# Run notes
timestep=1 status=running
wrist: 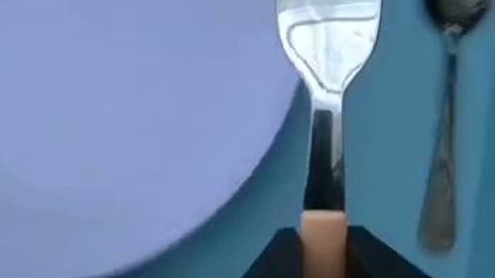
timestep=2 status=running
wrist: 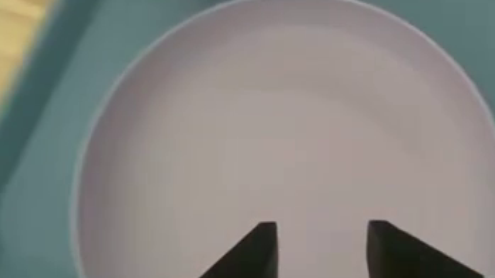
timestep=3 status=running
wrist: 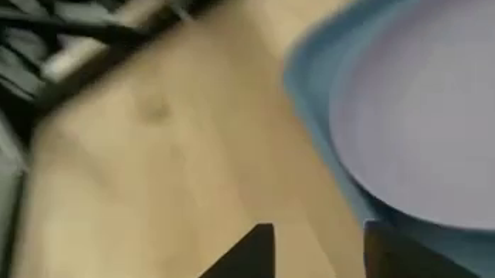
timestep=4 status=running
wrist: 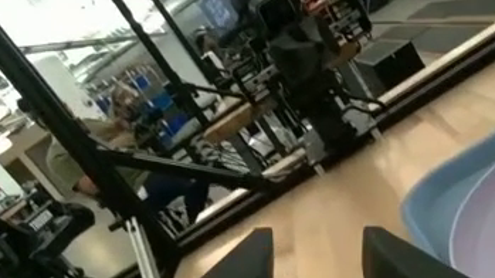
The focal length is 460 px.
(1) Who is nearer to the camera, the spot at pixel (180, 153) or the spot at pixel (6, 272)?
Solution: the spot at pixel (6, 272)
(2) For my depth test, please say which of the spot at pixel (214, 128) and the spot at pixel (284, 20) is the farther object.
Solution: the spot at pixel (214, 128)
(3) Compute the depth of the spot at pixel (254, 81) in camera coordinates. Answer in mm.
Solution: approximately 587 mm
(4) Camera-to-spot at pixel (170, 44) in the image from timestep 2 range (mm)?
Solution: approximately 299 mm
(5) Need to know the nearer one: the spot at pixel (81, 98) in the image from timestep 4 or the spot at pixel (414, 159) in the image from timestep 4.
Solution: the spot at pixel (414, 159) in the image from timestep 4
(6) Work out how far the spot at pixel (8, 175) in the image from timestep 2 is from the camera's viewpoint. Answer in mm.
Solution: approximately 333 mm
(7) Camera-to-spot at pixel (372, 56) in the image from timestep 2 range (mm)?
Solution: approximately 284 mm
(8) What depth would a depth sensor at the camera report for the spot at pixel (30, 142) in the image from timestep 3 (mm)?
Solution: approximately 729 mm
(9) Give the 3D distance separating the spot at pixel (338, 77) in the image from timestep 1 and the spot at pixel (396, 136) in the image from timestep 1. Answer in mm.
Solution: approximately 154 mm
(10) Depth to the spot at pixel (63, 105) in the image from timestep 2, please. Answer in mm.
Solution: approximately 342 mm
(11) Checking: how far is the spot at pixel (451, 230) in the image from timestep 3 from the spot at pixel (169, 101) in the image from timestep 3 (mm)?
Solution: approximately 398 mm
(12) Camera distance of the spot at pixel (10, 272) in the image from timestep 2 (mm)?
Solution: approximately 313 mm
